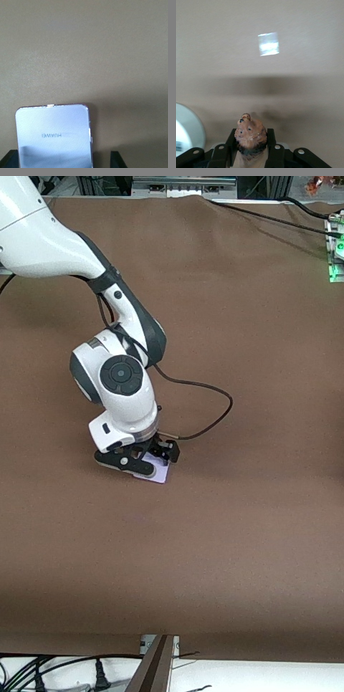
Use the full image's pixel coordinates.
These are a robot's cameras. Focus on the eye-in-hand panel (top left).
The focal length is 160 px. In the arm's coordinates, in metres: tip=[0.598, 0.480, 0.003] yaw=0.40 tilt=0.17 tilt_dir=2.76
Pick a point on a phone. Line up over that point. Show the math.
Phone: at (53, 137)
Going straight down, the gripper lands at: (66, 154)
Offset right in the image ≈ -0.010 m
Offset up in the image ≈ 0.020 m
Image right, in the arm's axes = (cos(yaw), sin(yaw)) = (cos(0.40), sin(0.40)) = (0.921, 0.389)
Image up, in the arm's axes = (-sin(yaw), cos(yaw)) = (-0.389, 0.921)
Move = offset right × image right + offset up × image up = -0.010 × (0.921, 0.389) + 0.020 × (-0.389, 0.921) = (-0.017, 0.015) m
New position = tip + move = (0.598, 0.480) + (-0.017, 0.015) = (0.581, 0.495) m
Length of the move = √((-0.017)² + 0.015²) = 0.023 m
Already lined up (within 0.02 m)? 0.023 ≥ 0.02, so no
